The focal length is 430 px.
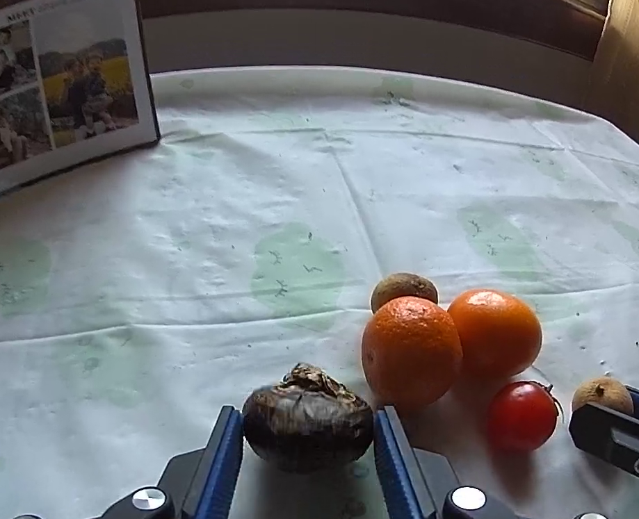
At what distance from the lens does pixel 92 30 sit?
0.25 m

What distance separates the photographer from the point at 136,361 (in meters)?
0.16

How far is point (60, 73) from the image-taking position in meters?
0.25

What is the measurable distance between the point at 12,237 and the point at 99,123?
0.368 ft

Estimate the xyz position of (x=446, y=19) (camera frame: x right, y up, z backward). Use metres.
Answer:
(0.223, 0.428, -0.647)

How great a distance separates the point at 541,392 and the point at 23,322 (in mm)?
229

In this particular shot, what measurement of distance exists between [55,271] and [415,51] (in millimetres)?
671

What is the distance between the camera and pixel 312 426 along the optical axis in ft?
0.36

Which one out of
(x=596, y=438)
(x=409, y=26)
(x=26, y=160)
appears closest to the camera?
(x=596, y=438)

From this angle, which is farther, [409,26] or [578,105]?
[578,105]

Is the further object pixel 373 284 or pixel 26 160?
pixel 26 160

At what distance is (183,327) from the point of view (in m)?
0.17

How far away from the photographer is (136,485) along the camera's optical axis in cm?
12.0

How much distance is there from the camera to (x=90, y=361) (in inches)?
6.17

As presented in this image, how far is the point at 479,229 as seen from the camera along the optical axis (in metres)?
0.25

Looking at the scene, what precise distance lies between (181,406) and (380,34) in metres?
0.68

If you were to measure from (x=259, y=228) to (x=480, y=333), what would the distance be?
0.13 metres

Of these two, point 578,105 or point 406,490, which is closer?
point 406,490

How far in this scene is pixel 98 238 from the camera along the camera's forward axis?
21.8cm

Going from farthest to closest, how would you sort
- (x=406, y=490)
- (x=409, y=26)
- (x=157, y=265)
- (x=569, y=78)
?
(x=569, y=78) → (x=409, y=26) → (x=157, y=265) → (x=406, y=490)

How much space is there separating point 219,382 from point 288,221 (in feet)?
0.35

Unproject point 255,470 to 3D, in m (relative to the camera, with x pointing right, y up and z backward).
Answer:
(-0.021, -0.071, -0.131)

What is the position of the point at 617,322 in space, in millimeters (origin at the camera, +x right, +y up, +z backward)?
(170, -30, -198)
